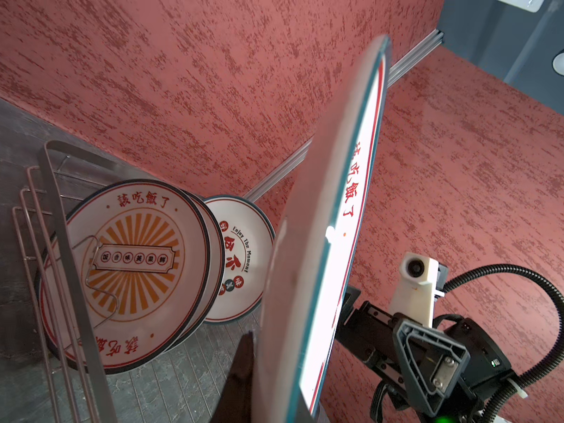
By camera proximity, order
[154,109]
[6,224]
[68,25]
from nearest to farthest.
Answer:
[6,224] → [68,25] → [154,109]

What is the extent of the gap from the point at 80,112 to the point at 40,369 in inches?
16.55

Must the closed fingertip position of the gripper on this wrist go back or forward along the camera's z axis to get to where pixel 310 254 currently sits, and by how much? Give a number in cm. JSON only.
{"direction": "back", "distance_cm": 3.1}

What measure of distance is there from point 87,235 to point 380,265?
2.401 ft

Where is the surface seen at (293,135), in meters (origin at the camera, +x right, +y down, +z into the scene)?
(0.035, -0.246, 0.833)

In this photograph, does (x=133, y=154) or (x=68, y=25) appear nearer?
(x=68, y=25)

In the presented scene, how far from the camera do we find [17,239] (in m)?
0.243

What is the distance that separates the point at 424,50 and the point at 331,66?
0.397 metres

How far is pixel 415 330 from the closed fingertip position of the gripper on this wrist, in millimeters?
182

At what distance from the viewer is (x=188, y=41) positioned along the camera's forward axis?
0.438m

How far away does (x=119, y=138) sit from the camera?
500 mm

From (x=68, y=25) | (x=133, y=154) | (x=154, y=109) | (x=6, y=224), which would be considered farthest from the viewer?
(x=133, y=154)

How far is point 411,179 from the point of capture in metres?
0.782

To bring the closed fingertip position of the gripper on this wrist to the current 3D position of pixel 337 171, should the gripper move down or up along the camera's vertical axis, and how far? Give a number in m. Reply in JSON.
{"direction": "up", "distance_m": 0.061}

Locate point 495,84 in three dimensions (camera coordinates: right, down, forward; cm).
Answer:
(63.4, -35.6, 77.2)

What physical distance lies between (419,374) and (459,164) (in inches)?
33.23

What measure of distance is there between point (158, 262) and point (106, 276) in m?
0.055

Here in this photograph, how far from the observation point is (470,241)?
694 millimetres

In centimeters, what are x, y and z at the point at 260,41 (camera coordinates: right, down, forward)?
(-4.9, -34.9, 51.8)

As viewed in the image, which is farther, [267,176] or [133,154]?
[267,176]

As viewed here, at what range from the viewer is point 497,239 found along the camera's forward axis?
677 millimetres

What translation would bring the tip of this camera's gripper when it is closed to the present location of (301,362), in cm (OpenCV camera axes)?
(1.4, -1.6, -3.5)

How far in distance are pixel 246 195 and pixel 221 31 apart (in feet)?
1.831

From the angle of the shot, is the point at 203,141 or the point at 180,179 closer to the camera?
the point at 203,141

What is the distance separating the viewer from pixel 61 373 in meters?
0.214

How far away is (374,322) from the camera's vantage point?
0.307 m

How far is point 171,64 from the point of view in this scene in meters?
0.451
